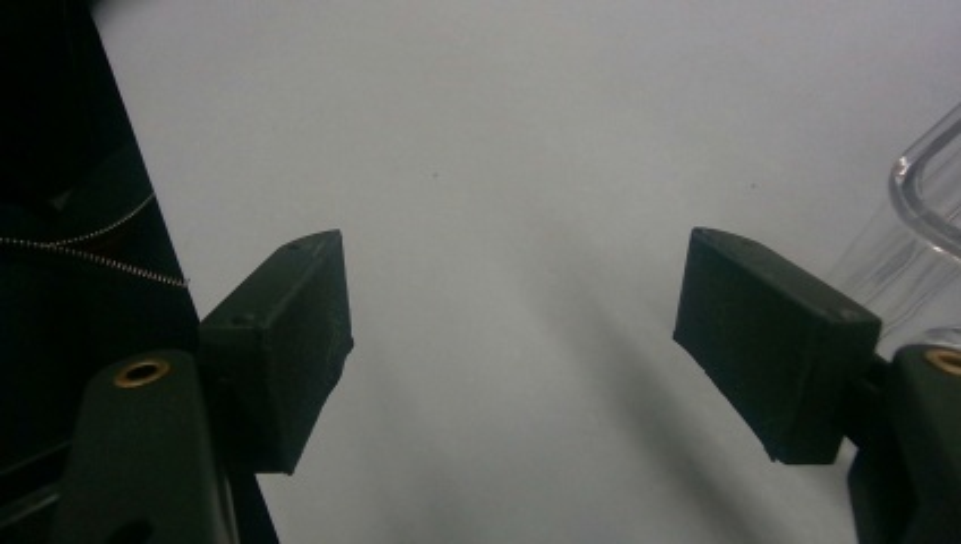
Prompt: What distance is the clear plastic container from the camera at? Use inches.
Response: Roughly 5.2 inches.

